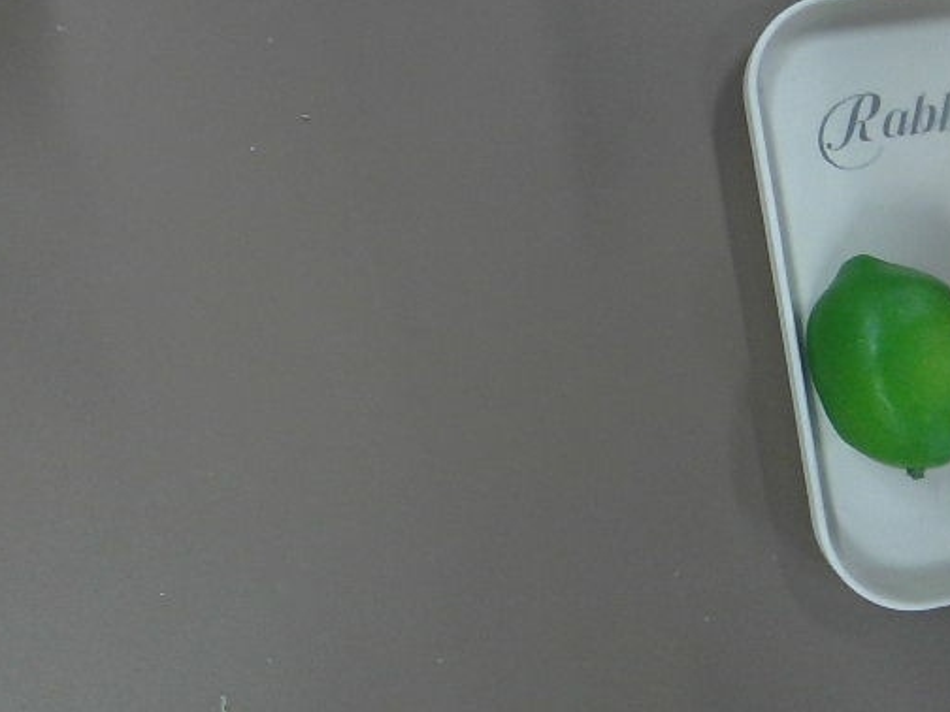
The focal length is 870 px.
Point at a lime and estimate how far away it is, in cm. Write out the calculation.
Pixel: (896, 362)
Edges: (853, 447), (937, 278)
Size in the image = sqrt((937 - 853)^2 + (447 - 278)^2) = 189 px
Actual size: about 6.2 cm
Distance = focal length * actual size / size in the image = 870 * 6.2 / 189 = 28.5 cm
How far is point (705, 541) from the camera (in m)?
0.320
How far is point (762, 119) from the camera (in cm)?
32.4
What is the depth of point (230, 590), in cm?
30.8
